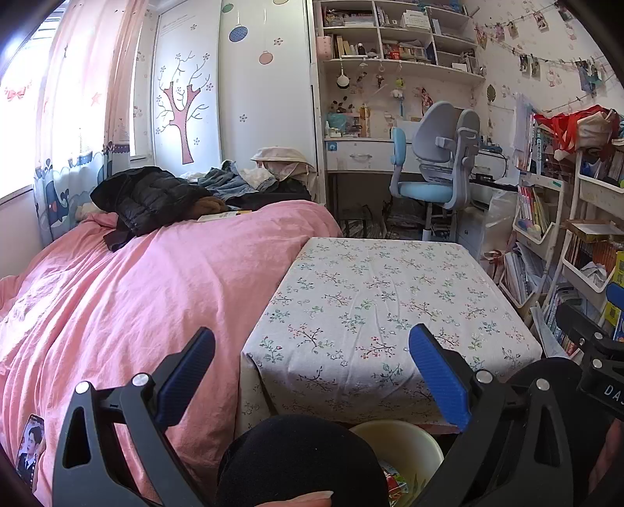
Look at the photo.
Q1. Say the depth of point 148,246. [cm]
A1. That's 66.3 centimetres.

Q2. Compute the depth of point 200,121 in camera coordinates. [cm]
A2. Looks like 128.1 centimetres.

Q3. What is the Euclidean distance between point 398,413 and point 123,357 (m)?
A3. The distance is about 0.438 metres.

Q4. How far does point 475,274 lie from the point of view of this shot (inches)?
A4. Its depth is about 19.4 inches.

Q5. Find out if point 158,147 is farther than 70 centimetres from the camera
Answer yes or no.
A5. Yes

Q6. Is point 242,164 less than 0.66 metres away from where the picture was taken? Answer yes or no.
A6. No

